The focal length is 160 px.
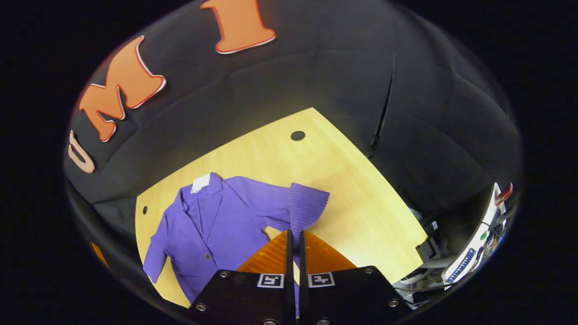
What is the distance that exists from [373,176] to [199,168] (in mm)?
633

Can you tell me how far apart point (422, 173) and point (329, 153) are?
66.4 centimetres

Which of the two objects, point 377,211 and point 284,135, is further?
point 284,135

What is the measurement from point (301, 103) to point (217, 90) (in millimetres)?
322

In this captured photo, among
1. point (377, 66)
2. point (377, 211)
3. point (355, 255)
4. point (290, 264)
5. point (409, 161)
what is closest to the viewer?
point (290, 264)

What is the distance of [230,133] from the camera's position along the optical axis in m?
0.557

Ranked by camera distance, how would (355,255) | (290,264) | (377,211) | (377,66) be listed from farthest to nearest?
(377,66) → (377,211) → (355,255) → (290,264)

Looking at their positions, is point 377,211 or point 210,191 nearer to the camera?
point 377,211

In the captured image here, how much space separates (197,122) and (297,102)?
0.373 metres

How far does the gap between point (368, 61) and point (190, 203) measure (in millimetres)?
889

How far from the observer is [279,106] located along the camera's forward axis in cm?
53.2

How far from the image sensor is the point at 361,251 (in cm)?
26.8

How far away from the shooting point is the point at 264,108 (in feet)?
1.685

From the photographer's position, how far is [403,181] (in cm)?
83.2

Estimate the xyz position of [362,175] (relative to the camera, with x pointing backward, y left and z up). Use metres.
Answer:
(-0.403, -0.209, -0.039)

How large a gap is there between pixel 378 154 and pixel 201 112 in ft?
3.265

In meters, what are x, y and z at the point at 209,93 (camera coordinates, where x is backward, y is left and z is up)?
(-0.363, 0.229, 0.229)

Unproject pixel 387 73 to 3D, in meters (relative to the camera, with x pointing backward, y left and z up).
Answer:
(-0.450, -0.414, 0.436)

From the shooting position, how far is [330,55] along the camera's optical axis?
375 millimetres

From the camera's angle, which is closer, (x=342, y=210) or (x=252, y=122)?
(x=342, y=210)

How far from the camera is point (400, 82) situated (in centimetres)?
40.7

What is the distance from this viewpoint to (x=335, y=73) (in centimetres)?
45.3

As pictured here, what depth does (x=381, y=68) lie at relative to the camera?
0.428 m
